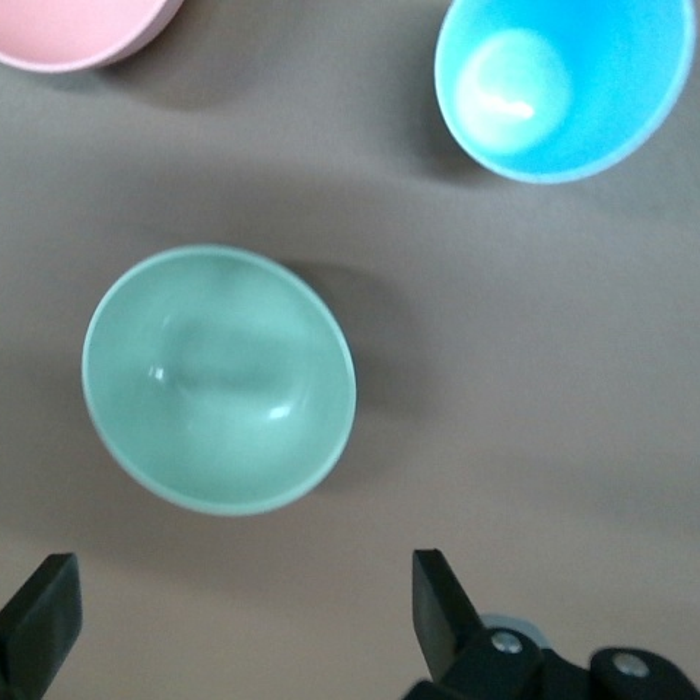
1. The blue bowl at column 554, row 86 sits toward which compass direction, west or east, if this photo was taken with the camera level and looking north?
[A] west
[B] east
[B] east
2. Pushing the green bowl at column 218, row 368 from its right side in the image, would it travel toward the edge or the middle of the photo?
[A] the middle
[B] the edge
[B] the edge
